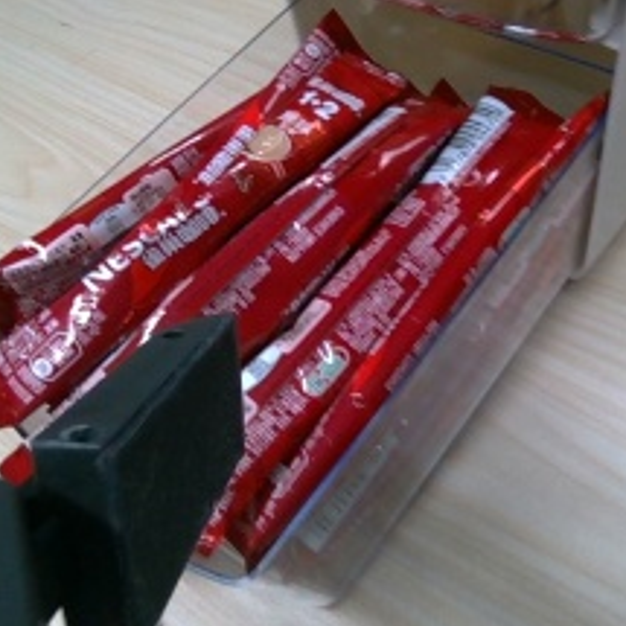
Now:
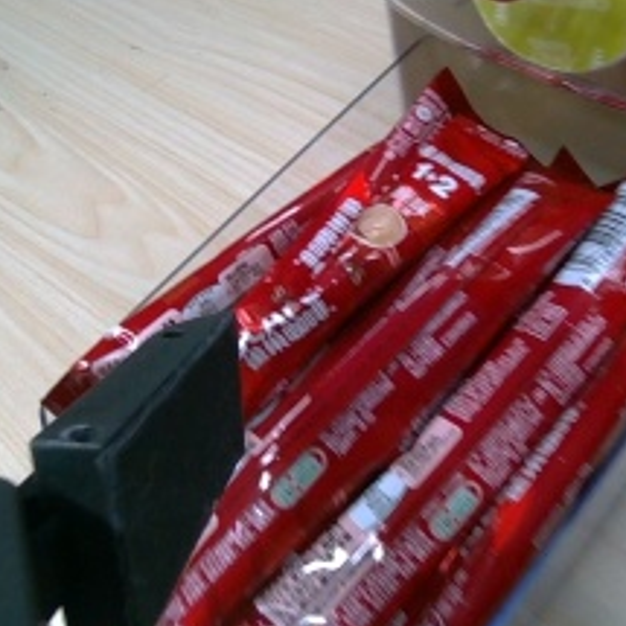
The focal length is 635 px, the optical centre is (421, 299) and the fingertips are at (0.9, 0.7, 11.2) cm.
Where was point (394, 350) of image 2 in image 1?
[271, 238]
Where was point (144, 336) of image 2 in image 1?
[54, 247]
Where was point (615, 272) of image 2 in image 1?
[468, 168]
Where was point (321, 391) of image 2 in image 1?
[203, 272]
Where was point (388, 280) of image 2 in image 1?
[276, 191]
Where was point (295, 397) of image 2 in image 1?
[180, 278]
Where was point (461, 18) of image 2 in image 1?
out of view
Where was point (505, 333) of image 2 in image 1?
[375, 227]
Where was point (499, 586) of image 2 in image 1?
[359, 424]
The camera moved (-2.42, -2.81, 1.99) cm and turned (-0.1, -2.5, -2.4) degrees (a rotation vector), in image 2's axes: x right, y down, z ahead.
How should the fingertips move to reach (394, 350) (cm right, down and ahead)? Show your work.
In image 1: (271, 238)
Lens distortion: small
Without the rotation = (271, 238) rotated by (0.1, 2.5, 2.4) degrees = (303, 232)
Disparity in y = 232 - 350 = -118 px
Pixels from centre = 232 - 299 = -67 px
Depth = (focal length × move down - pixels from centre × move ahead) / disparity = (635 × (-2.81) - (-67) × 1.99) / (-118) = (-1784.35 - (-133.33)) / (-118) = -1651.02 / (-118) = 14.0 cm
Right of the camera = (x - centre x) × depth / focal length = (394 - 421) × 14.0 / 635 = -0.6 cm
Down from the camera = (y - centre y) × depth / focal length = (350 - 299) × 14.0 / 635 = 1.1 cm
Offset = (right, down, depth) - fingertips = (-0.6, 1.1, 14.0) - (0.9, 0.7, 11.2) = (-1.5, 0.4, 2.8) cm
Between the fingers? no
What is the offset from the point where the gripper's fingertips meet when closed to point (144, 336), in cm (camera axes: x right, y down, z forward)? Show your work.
In image 1: (54, 247)
Lens distortion: small
Without the rotation = (54, 247) rotated by (0.1, 2.5, 2.4) degrees = (92, 233)
Disparity in y = 233 - 336 = -103 px
Pixels from centre = 233 - 299 = -66 px
Depth = (focal length × move down - pixels from centre × move ahead) / disparity = (635 × (-2.81) - (-66) × 1.99) / (-103) = (-1784.35 - (-131.34)) / (-103) = -1653.01 / (-103) = 16.0 cm
Right of the camera = (x - centre x) × depth / focal length = (144 - 421) × 16.0 / 635 = -7.0 cm
Down from the camera = (y - centre y) × depth / focal length = (336 - 299) × 16.0 / 635 = 0.9 cm
Offset = (right, down, depth) - fingertips = (-7.0, 0.9, 16.0) - (0.9, 0.7, 11.2) = (-7.9, 0.2, 4.8) cm
Between the fingers? no
